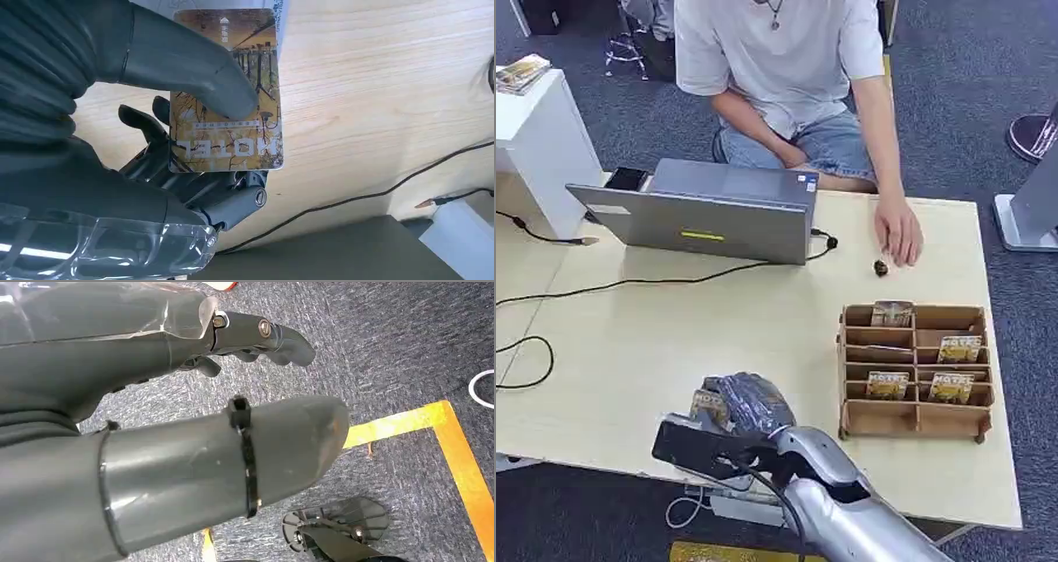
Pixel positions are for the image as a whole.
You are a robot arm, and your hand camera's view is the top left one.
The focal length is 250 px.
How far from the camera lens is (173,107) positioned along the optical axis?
122mm

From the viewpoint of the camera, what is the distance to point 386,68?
245 millimetres

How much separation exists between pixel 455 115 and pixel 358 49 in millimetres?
195

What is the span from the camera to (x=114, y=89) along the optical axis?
0.211 metres

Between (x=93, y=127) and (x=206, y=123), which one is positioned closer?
(x=206, y=123)

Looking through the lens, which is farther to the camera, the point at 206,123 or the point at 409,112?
the point at 409,112

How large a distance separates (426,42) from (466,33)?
0.039 m

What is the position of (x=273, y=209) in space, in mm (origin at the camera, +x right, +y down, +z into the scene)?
(37, 98, 366)

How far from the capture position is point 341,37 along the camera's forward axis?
0.701ft

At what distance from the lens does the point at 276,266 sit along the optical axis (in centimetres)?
38.5

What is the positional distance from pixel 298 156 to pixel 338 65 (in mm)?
115

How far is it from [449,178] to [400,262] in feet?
0.589

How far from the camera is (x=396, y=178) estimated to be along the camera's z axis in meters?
0.387

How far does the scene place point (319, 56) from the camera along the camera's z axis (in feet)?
0.725

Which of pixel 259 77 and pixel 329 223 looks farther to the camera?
pixel 329 223

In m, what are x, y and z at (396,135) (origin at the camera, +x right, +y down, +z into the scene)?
(0.188, -0.008, 0.317)

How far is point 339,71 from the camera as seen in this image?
23.6 cm
